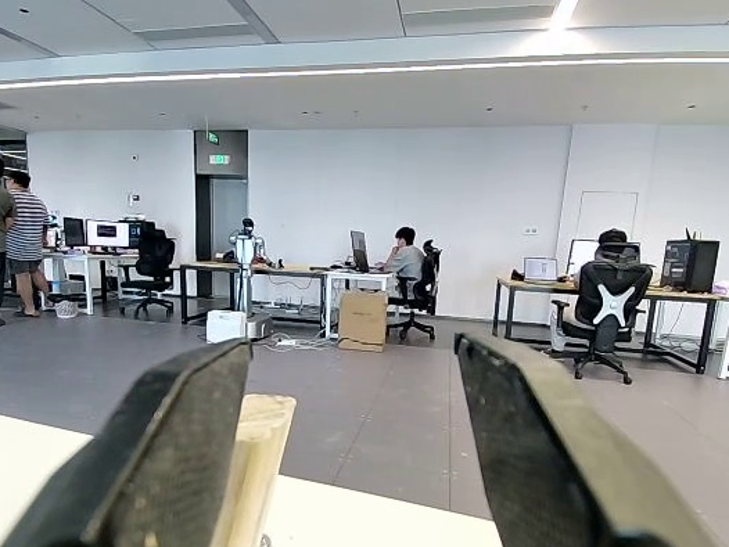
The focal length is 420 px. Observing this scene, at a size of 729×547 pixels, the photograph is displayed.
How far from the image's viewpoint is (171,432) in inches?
2.51

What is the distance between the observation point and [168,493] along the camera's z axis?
0.062 m

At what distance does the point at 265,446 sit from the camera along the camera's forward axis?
5.08 inches

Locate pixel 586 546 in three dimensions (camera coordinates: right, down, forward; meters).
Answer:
(0.029, 0.035, 0.052)

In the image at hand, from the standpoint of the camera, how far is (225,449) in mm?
82

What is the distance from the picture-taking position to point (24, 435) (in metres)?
0.518

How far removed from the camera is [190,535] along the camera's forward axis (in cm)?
6.7

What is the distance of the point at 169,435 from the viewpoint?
6.3cm

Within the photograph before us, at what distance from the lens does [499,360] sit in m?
0.075

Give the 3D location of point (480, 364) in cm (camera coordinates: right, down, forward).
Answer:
(2.3, 1.8, 8.2)

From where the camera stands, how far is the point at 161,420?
0.204 ft

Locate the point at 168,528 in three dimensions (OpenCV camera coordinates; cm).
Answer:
(-3.0, 3.8, 6.1)
